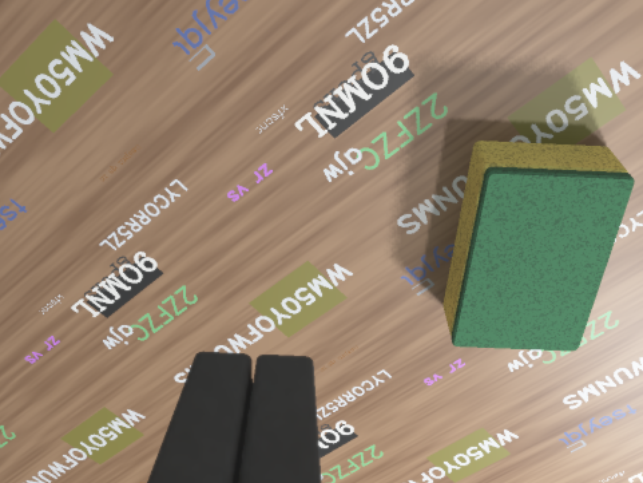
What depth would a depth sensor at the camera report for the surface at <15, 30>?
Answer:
The scene depth at the surface at <15, 30> is 31.3 centimetres.
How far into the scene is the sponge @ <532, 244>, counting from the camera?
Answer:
The distance from the camera to the sponge @ <532, 244> is 33.4 centimetres.
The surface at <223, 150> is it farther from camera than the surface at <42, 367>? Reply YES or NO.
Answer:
NO
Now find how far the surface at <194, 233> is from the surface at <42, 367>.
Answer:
The segment joining the surface at <42, 367> and the surface at <194, 233> has a length of 13.7 centimetres.
